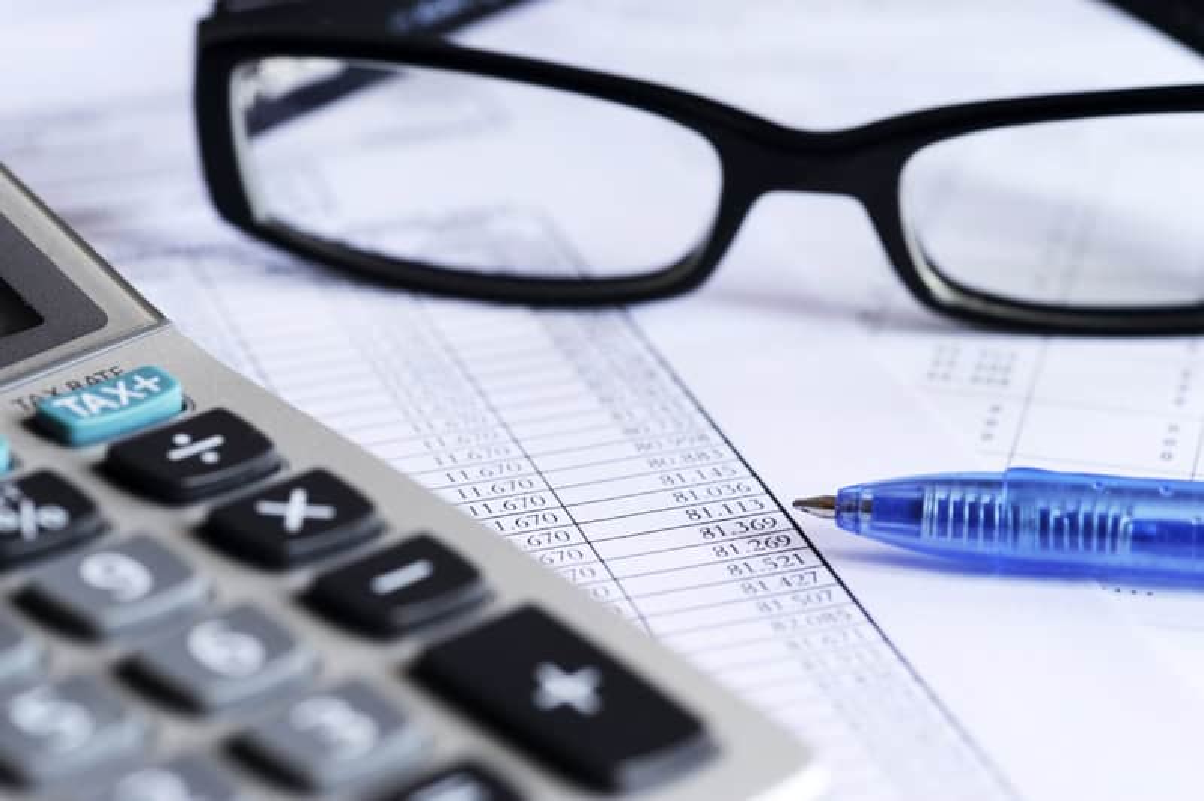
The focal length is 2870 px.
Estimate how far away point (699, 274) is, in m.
0.312
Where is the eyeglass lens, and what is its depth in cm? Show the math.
Location: (473, 170)
Edges: (243, 134), (717, 207)
Apparent span = √((717 - 243)² + (207 - 134)²) = 480 px
True span ≈ 5.8 cm
Depth = focal length · true span / apparent span = 2870 · 5.8 / 480 = 34.7 cm
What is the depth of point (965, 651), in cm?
24.8
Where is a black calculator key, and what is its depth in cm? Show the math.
Location: (565, 700)
Edges: (435, 646), (697, 764)
Apparent span = √((697 - 435)² + (764 - 646)²) = 287 px
True span ≈ 2.1 cm
Depth = focal length · true span / apparent span = 2870 · 2.1 / 287 = 21.0 cm
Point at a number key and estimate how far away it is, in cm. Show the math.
Location: (336, 738)
Edges: (241, 744), (422, 732)
Apparent span = √((422 - 241)² + (744 - 732)²) = 181 px
True span ≈ 1.3 cm
Depth = focal length · true span / apparent span = 2870 · 1.3 / 181 = 20.6 cm
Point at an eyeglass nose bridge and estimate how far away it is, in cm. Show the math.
Location: (820, 166)
Edges: (741, 161), (900, 167)
Apparent span = √((900 - 741)² + (167 - 161)²) = 159 px
True span ≈ 1.7 cm
Depth = focal length · true span / apparent span = 2870 · 1.7 / 159 = 30.7 cm
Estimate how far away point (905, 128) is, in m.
0.300
